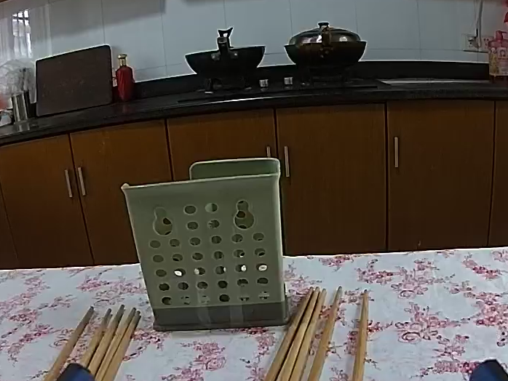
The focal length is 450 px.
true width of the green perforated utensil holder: 12.8 cm
